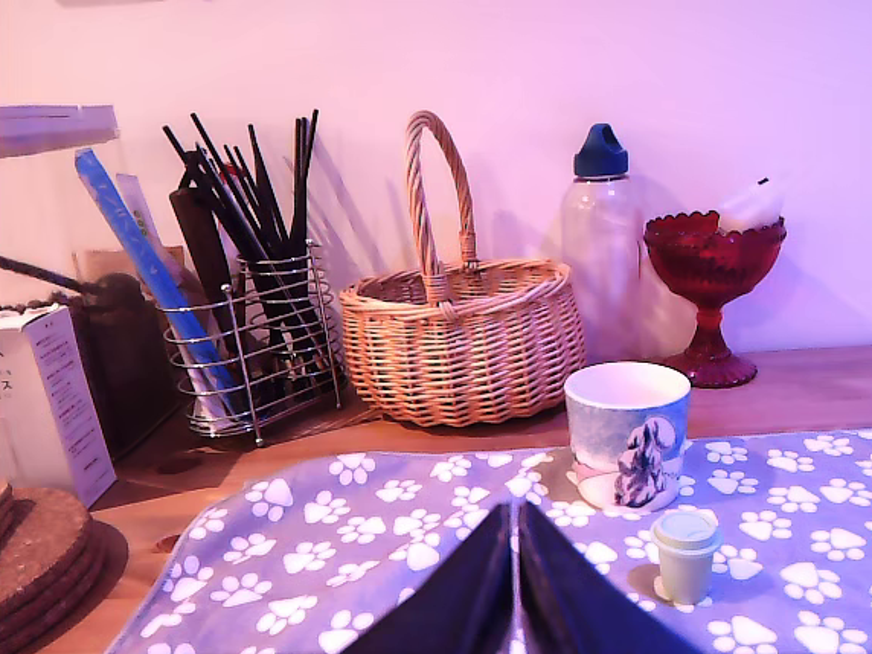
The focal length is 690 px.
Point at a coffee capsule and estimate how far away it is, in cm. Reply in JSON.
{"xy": [688, 555], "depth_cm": 34.5}
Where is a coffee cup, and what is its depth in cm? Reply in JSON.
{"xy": [628, 432], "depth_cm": 41.5}
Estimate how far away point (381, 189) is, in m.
0.695
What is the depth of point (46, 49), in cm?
67.1
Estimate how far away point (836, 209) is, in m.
0.667
